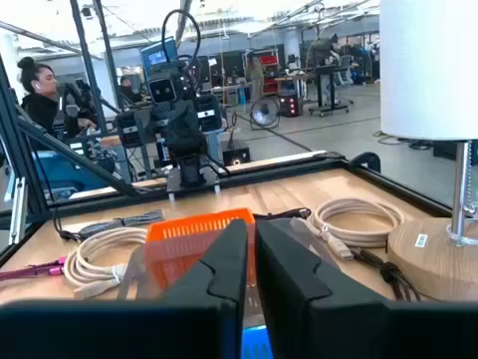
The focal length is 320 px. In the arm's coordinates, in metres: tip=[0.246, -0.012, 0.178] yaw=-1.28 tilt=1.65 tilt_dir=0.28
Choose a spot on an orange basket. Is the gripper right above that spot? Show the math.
Orange basket: at (177, 253)
Where the gripper would land: below the picture
Offset right in the picture ≈ -0.082 m
Offset up in the picture ≈ 0.230 m
Picture right, in the arm's axes = (cos(yaw), sin(yaw)) = (cos(-1.28), sin(-1.28)) = (0.287, -0.958)
Picture up, in the arm's axes = (-sin(yaw), cos(yaw)) = (0.958, 0.287)
Move = offset right × picture right + offset up × picture up = -0.082 × (0.287, -0.958) + 0.230 × (0.958, 0.287) = (0.197, 0.145) m
Target = tip + move = (0.246, -0.012) + (0.197, 0.145) = (0.443, 0.133) m
Length of the move = √(0.197² + 0.145²) = 0.245 m
Lined up (within 0.02 m)? 0.245 ≥ 0.02, so no
